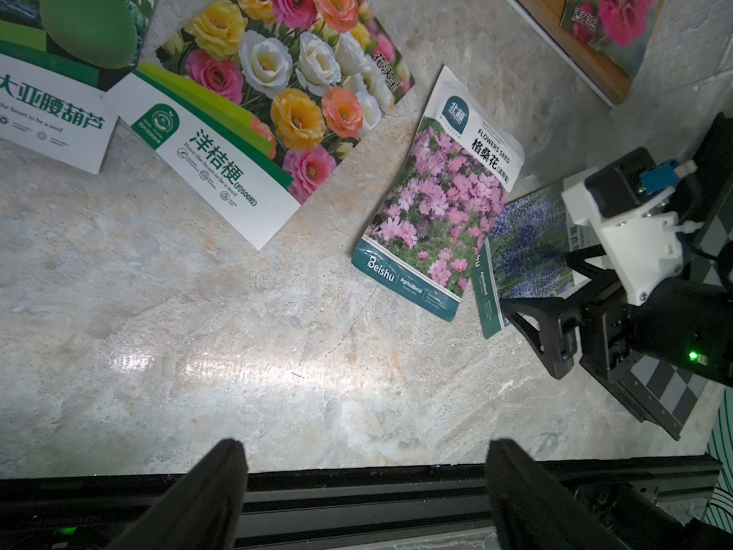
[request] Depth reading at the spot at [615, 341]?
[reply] 9.2 in
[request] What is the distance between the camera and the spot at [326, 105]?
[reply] 8.8 in
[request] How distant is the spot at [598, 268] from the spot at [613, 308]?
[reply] 4.2 in
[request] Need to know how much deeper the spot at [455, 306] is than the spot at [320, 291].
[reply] 1.6 in
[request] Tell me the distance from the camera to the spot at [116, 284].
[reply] 7.6 in
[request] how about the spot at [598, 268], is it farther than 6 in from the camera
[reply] yes
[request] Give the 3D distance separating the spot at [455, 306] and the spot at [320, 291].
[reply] 4.9 in
